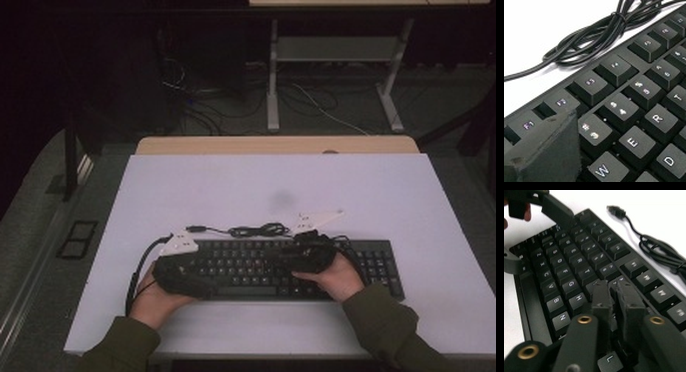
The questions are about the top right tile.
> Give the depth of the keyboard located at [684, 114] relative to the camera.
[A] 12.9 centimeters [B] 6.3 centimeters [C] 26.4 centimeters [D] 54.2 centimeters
A
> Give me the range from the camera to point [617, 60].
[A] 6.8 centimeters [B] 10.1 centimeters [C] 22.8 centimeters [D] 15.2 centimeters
D
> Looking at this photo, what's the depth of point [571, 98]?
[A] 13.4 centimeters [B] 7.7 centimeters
A
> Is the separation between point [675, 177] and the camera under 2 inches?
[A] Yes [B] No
B
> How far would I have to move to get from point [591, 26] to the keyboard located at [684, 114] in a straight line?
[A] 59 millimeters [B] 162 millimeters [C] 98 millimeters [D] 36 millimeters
C
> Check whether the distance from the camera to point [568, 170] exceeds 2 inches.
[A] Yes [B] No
A
